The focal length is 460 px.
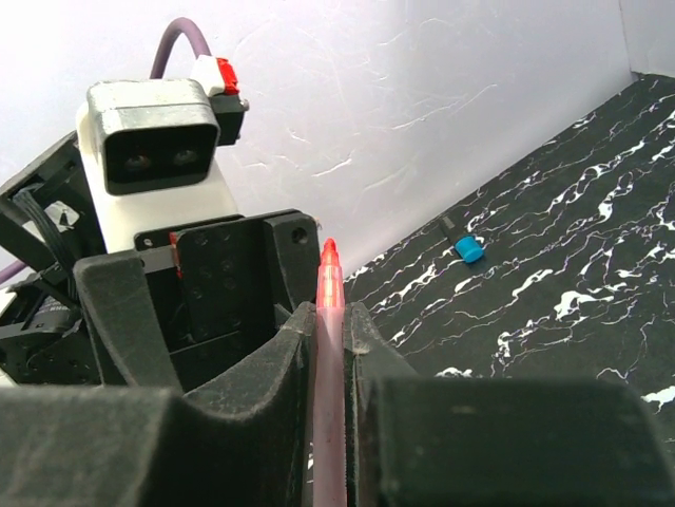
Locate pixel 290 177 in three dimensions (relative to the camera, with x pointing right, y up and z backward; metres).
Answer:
(-0.064, 0.104, -0.633)

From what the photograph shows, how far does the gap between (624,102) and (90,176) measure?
70.6 centimetres

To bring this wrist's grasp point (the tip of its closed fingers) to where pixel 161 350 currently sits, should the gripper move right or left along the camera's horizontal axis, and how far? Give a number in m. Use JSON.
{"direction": "left", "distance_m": 0.063}

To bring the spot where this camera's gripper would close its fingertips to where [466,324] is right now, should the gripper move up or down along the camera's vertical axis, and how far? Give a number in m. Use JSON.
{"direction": "down", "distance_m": 0.062}

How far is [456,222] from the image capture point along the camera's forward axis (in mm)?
651

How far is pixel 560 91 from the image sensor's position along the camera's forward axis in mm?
677

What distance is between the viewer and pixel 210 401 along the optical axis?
2.88 inches

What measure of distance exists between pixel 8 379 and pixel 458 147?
1.952ft

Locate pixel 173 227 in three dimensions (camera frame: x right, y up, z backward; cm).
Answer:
(-7.1, 1.1, -20.0)

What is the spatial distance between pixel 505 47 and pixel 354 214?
31.4cm

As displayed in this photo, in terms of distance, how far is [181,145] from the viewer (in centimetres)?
17.8

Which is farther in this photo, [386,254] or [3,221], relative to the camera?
[386,254]

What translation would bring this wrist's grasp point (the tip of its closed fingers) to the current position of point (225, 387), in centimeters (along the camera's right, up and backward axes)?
(-1.7, -0.4, 6.9)

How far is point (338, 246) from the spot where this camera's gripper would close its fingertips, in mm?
552

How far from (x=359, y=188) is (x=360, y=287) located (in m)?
0.144

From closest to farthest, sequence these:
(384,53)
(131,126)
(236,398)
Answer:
(236,398), (131,126), (384,53)

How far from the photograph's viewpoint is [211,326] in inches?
8.03

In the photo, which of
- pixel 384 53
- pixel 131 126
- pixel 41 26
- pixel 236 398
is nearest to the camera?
pixel 236 398

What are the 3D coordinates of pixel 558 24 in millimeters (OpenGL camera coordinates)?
(311, 321, -629)

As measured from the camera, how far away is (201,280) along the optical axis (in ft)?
0.650

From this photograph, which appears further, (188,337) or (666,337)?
(666,337)

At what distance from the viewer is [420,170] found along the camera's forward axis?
2.218 feet

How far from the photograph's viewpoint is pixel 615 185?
545mm

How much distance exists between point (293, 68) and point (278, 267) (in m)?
0.437

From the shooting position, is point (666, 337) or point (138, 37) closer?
point (666, 337)

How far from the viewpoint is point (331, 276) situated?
14.8 cm
